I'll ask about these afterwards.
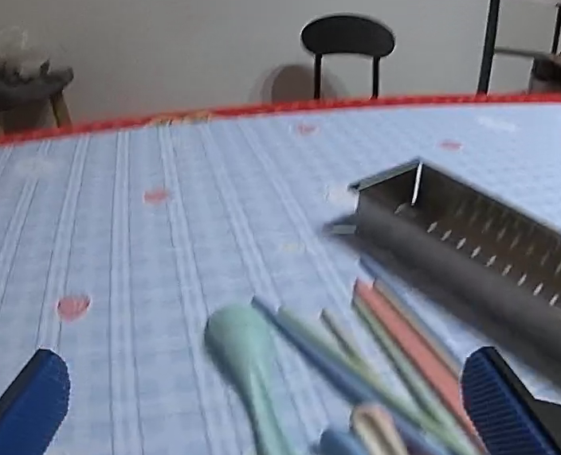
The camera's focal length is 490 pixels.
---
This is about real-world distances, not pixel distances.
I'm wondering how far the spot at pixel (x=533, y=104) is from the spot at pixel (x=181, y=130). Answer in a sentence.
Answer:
My estimate is 59.3 centimeters.
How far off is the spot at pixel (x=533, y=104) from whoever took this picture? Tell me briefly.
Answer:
Roughly 75.3 centimeters.
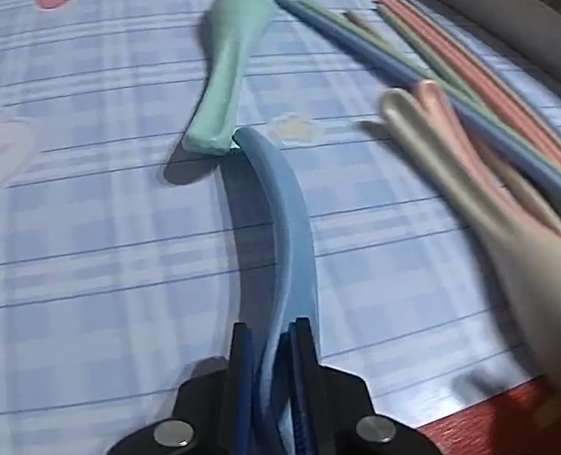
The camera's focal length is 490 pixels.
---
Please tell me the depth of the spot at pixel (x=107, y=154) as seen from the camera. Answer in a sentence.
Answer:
Its depth is about 17.6 centimeters.
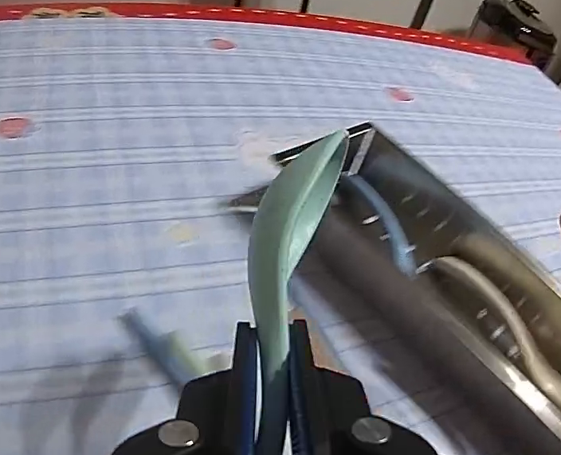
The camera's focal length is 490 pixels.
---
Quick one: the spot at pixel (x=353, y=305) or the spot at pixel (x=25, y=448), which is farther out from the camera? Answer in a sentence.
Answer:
The spot at pixel (x=353, y=305) is further away.
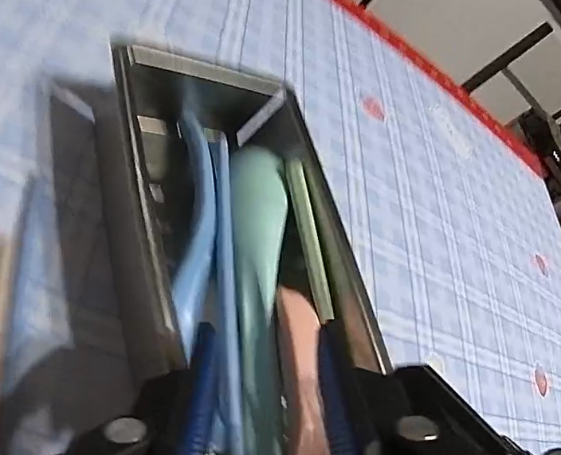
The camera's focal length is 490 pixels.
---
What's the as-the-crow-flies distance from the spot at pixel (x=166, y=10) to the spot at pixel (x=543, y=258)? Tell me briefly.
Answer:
Estimated: 45.7 centimeters.
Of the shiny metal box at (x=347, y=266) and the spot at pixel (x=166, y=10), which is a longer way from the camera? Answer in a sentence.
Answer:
My answer is the spot at pixel (x=166, y=10).
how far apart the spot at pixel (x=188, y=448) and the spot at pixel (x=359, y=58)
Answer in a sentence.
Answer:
My estimate is 40.0 centimeters.
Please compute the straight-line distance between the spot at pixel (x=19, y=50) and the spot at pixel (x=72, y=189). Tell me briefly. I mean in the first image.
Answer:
About 69.1 centimeters apart.
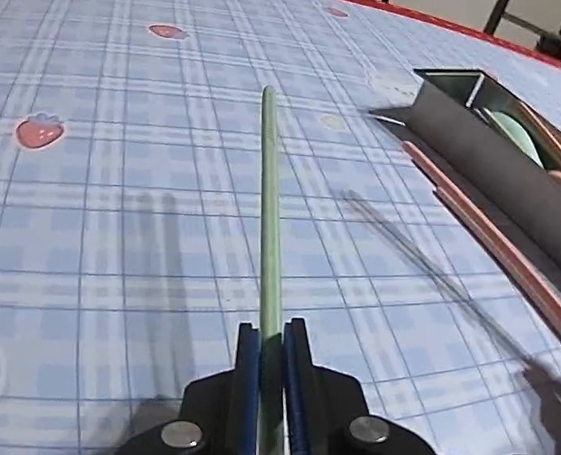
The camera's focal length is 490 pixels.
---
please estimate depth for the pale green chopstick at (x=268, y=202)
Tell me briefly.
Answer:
Roughly 15.8 centimeters.
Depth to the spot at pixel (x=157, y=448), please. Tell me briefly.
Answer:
Around 7.5 centimeters.
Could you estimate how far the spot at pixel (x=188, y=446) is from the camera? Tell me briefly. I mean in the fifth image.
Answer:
Close to 7.6 centimeters.
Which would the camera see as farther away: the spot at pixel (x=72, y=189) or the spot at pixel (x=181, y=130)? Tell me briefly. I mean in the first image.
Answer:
Looks like the spot at pixel (x=181, y=130).
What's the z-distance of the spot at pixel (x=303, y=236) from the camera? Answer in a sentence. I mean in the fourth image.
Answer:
It's roughly 20.8 centimeters from the lens.
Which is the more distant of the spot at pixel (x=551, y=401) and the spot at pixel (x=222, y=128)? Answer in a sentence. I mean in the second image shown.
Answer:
The farther one is the spot at pixel (x=222, y=128).
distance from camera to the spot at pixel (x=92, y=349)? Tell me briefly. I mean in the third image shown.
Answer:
Roughly 20.9 centimeters from the viewpoint.
